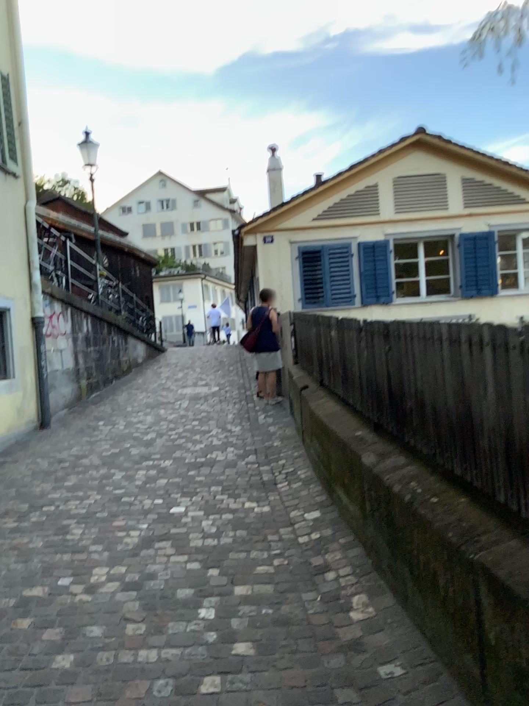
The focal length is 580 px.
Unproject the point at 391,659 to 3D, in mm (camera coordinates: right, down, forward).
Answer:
(494, 1210, 2254)

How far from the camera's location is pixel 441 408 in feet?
7.57

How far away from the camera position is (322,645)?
94.8 inches

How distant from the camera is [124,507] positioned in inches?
165

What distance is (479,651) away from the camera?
5.94 ft

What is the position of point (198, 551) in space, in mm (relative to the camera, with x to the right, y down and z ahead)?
(-376, 1195, 3385)

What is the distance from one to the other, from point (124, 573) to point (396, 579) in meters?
1.45

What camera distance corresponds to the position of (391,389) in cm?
292

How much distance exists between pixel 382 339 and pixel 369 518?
94 cm

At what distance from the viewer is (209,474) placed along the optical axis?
4.91 m

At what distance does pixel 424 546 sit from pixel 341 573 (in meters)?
0.93

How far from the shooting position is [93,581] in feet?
10.0

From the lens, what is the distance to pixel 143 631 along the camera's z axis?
2.57m

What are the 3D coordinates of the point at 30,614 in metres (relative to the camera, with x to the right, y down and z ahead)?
(-1.09, 1.26, 2.73)

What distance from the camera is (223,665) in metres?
2.31
